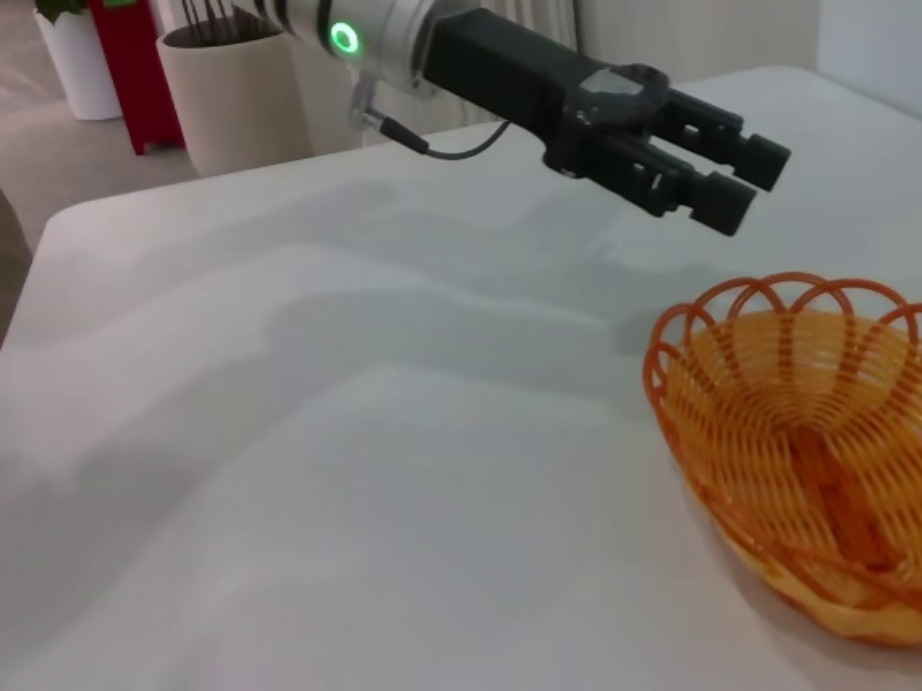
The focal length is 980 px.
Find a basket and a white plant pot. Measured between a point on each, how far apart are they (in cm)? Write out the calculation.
Basket: at (850, 457), depth ≈ 37.9 cm
White plant pot: at (235, 93), depth ≈ 211.7 cm
Difference across the image ≈ 91.0 cm
Depth difference = 211.7 - 37.9 = 173.8 cm
Distance = √(difference across the image² + depth difference²) = √(91.0² + 173.8²) = 196.2 cm
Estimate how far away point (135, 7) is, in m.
2.571
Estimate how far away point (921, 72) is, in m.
0.700
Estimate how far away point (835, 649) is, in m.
0.305
